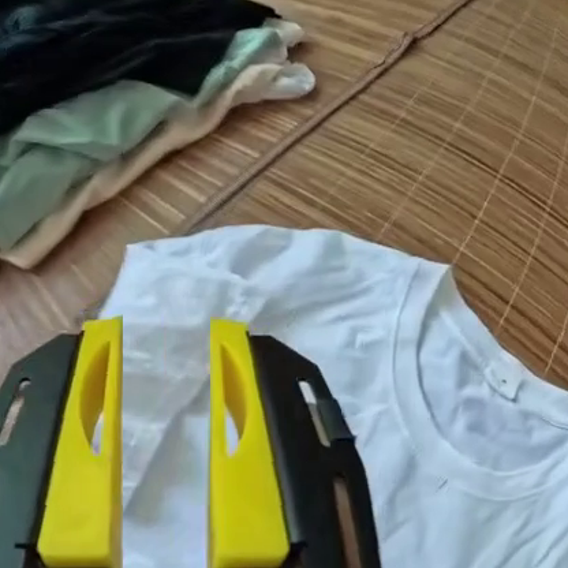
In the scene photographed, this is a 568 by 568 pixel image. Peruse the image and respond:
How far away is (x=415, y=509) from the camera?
0.766 ft

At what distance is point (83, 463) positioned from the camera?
61 millimetres

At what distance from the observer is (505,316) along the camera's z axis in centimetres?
30.3

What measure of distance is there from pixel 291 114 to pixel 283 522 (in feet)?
1.422

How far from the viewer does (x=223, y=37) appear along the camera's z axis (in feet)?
1.362

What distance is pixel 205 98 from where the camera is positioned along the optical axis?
1.319 feet

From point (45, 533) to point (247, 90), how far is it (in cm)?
45.3

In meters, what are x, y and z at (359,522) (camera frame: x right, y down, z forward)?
(0.018, 0.045, 0.067)

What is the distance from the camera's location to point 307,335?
293 mm

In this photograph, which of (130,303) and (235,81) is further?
(235,81)

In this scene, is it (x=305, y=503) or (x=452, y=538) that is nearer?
(x=305, y=503)

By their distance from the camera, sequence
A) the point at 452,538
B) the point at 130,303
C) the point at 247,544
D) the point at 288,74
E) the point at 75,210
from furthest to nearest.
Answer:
the point at 288,74 > the point at 75,210 > the point at 130,303 > the point at 452,538 > the point at 247,544

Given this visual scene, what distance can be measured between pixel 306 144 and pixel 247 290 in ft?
0.619

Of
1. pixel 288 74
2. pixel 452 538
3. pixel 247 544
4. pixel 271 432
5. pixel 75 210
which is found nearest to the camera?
pixel 247 544

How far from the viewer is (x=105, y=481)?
5.9 centimetres

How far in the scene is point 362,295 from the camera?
306 mm

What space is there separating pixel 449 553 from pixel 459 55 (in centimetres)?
58.8

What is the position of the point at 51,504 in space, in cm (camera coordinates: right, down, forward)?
(-4.0, 4.0, 5.1)

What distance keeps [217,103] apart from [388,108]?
19.4cm

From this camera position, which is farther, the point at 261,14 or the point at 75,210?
the point at 261,14

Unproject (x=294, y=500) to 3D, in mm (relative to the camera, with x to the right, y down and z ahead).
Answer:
(4, 41, 66)

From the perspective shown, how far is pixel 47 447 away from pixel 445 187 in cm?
39.1

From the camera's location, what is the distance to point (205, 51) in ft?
1.322
